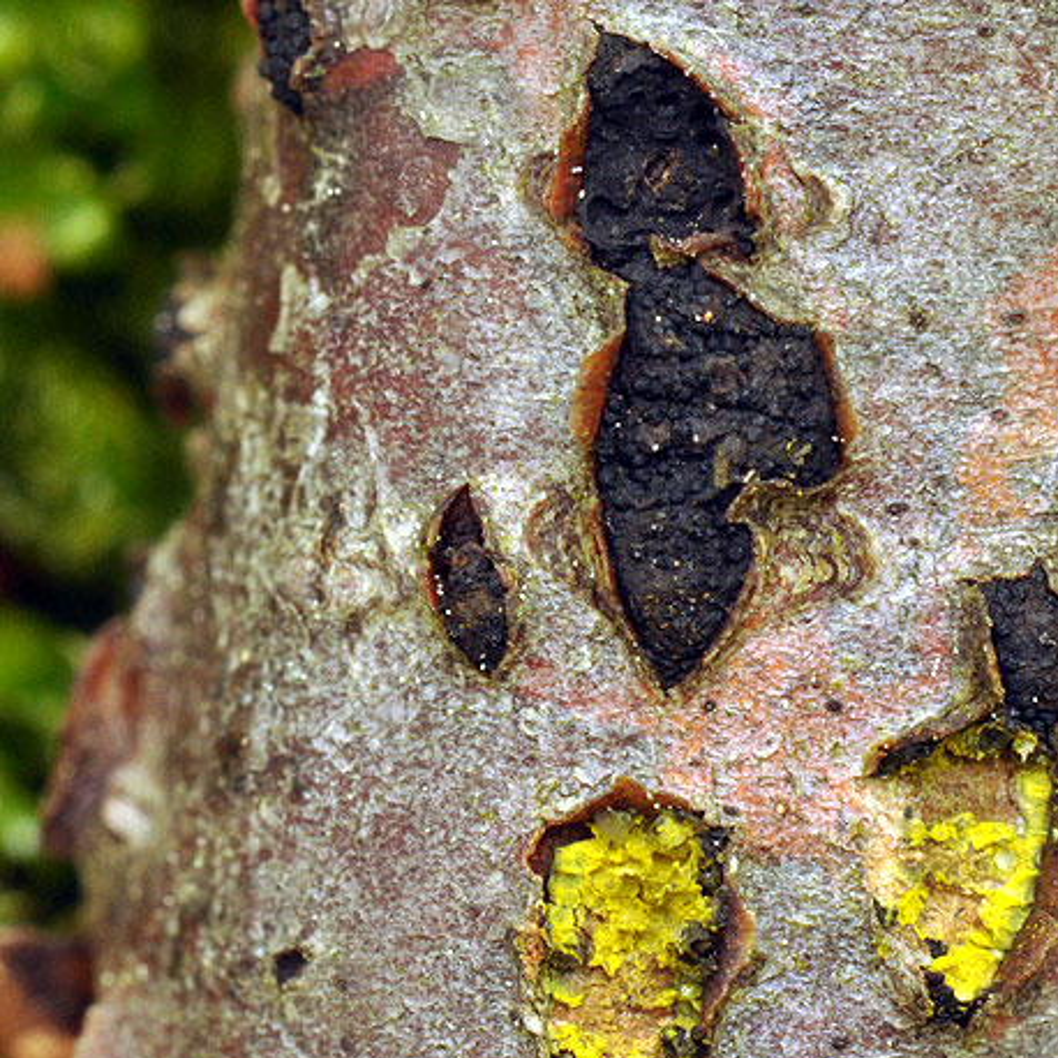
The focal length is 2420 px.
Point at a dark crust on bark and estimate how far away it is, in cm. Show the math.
Pixel: (684, 359)
Edges: (647, 49), (698, 664)
Apparent size = √((698 - 647)² + (664 - 49)²) = 617 px
Actual size ≈ 1.2 cm
Depth = focal length · actual size / apparent size = 2420 · 1.2 / 617 = 4.7 cm
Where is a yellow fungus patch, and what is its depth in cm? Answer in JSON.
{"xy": [962, 858], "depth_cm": 4.8}
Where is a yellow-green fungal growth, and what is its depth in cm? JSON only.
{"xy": [629, 945], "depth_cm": 4.7}
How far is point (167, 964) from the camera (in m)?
0.053
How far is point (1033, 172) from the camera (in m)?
0.047
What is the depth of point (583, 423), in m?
0.047
